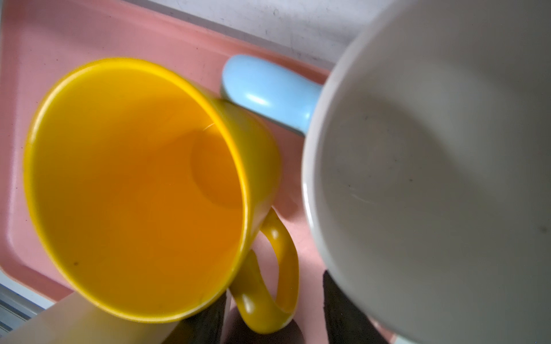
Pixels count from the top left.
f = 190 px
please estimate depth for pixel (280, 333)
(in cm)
15.1 cm.

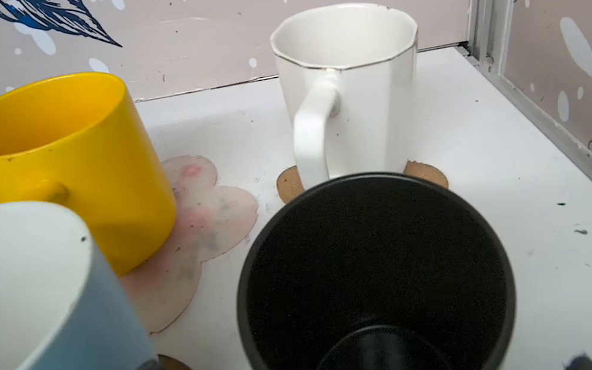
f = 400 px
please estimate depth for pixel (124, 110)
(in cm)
23.2 cm.

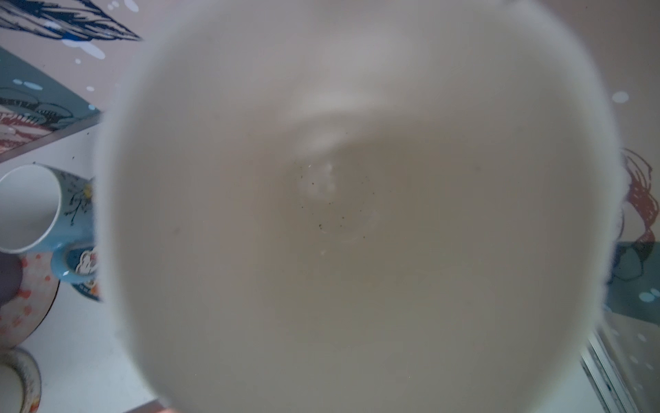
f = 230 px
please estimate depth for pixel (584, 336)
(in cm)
7.7 cm.

